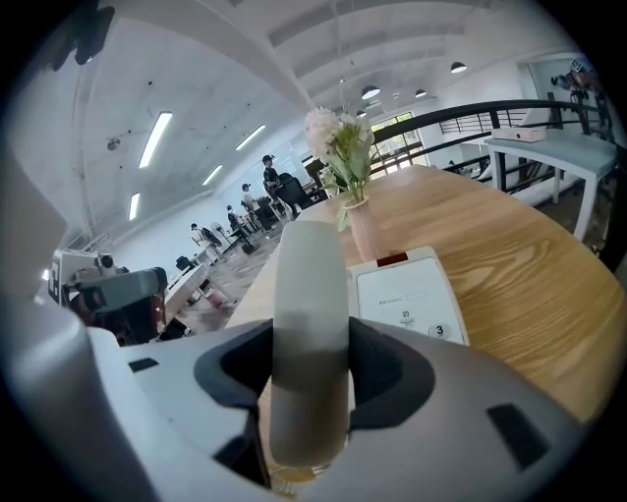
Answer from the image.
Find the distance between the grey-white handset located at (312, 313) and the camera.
Roughly 0.085 m.
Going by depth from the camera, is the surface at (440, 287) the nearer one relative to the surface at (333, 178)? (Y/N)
Y.
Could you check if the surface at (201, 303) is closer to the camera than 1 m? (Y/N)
N.
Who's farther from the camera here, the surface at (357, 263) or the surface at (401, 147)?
The surface at (401, 147).
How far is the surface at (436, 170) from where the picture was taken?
Roughly 0.488 m.
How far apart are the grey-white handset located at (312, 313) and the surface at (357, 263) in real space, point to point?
Roughly 0.242 m.
